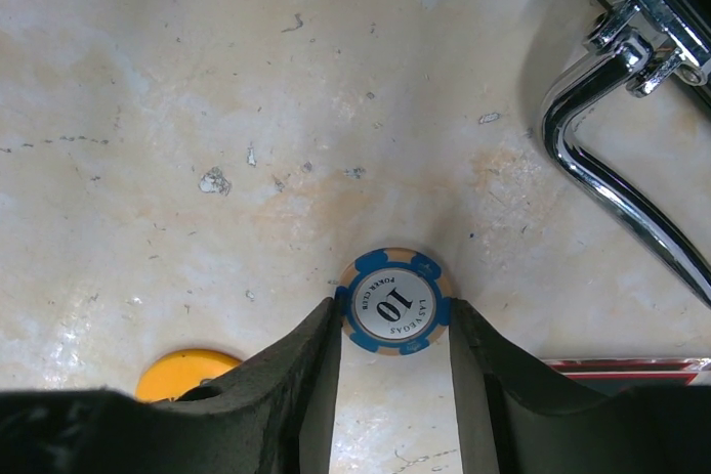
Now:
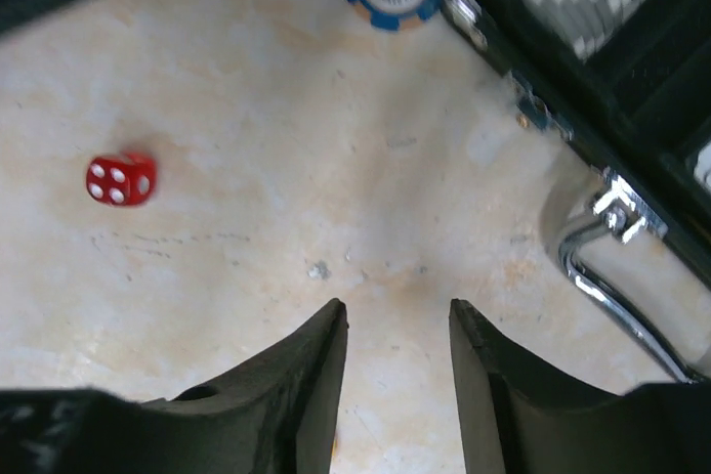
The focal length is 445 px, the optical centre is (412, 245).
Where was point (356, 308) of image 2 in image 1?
[272, 231]
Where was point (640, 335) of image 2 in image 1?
[662, 245]
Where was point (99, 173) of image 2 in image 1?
out of view
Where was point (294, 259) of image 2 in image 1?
[176, 167]
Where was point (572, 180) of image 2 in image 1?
[563, 21]
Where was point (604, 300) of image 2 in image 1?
[613, 200]
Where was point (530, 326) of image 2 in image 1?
[511, 242]
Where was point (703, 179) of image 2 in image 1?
out of view
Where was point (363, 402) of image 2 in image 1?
hidden
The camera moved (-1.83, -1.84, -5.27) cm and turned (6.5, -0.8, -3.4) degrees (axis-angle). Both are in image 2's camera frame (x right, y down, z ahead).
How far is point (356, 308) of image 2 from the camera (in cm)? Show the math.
Match in image 1: (272, 231)
Lens distortion: small
Without the rotation = (272, 231) rotated by (-6.5, 0.8, 3.4) degrees = (278, 273)
Parallax in x = 278 - 356 = -78 px
Pixels from centre = 278 - 412 = -134 px
Depth = (focal length × move right - pixels from centre × move ahead) / parallax = (445 × (-1.83) - (-134) × (-5.27)) / (-78) = (-814.35 - 706.18) / (-78) = -1520.53 / (-78) = 19.5 cm
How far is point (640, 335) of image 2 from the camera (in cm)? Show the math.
Match in image 1: (662, 245)
Lens distortion: small
Without the rotation = (662, 245) rotated by (-6.5, 0.8, 3.4) degrees = (670, 311)
Parallax in x = 670 - 640 = 30 px
Pixels from centre = 670 - 412 = 258 px
Depth = (focal length × move right - pixels from centre × move ahead) / parallax = (445 × (-1.83) - 258 × (-5.27)) / 30 = (-814.35 - (-1359.66)) / 30 = 545.31 / 30 = 18.2 cm
